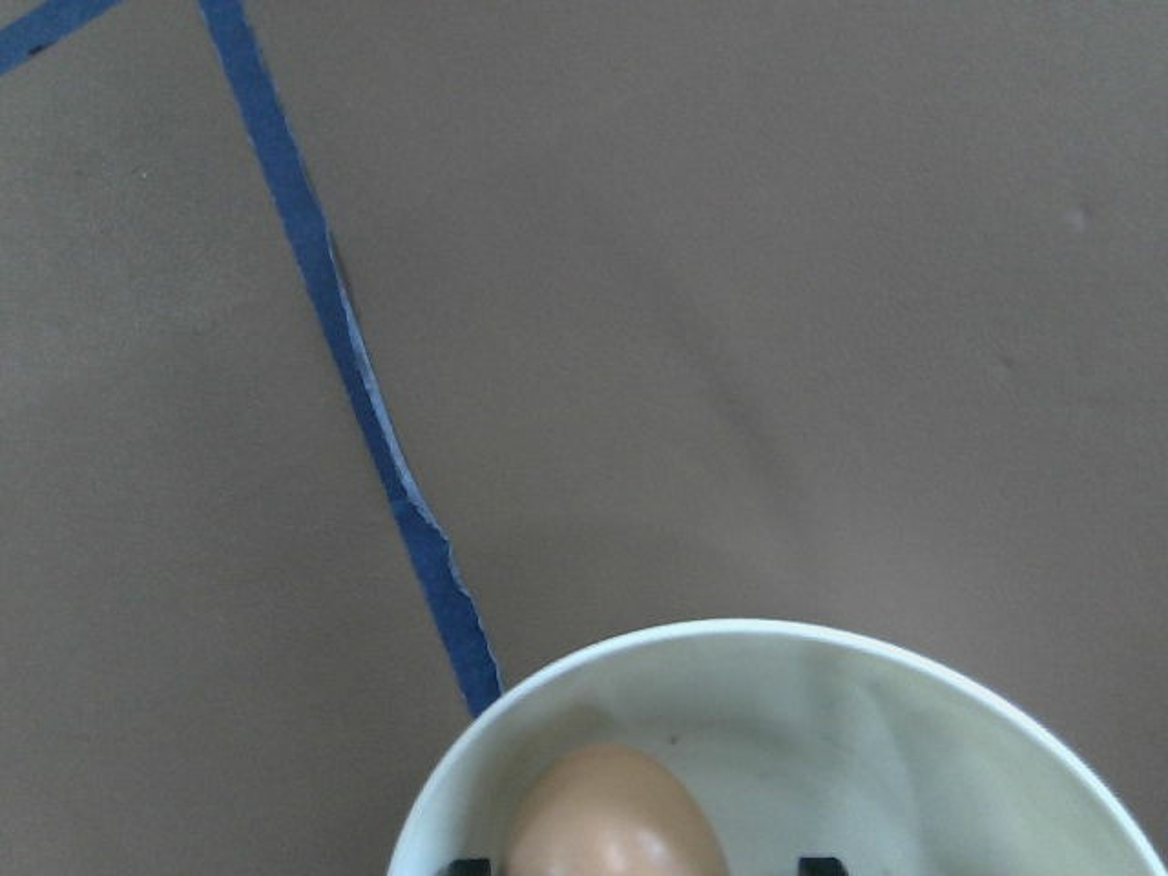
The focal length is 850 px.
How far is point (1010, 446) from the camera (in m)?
0.161
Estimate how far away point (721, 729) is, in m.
0.170
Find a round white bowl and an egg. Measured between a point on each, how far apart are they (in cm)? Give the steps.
Round white bowl: at (822, 740), depth ≈ 16.6 cm
Egg: at (606, 811), depth ≈ 15.6 cm
Gap in the image plane ≈ 4.4 cm
Depth gap = 16.6 - 15.6 = 1.0 cm
Distance = √(gap in the image plane² + depth gap²) = √(4.4² + 1.0²) = 4.5 cm
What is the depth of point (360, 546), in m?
0.190
